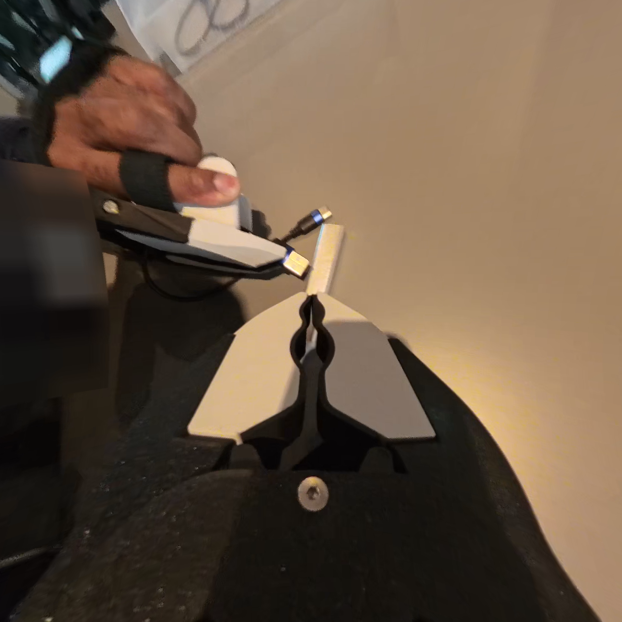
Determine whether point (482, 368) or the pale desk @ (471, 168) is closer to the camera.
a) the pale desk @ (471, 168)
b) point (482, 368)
b)
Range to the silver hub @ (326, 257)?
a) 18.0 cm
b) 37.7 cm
a)
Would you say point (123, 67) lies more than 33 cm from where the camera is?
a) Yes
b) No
b)
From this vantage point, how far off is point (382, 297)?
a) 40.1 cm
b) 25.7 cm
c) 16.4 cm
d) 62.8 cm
c)
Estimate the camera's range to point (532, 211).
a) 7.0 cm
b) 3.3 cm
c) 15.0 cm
c)
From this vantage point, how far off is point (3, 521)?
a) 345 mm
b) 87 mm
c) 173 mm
c)
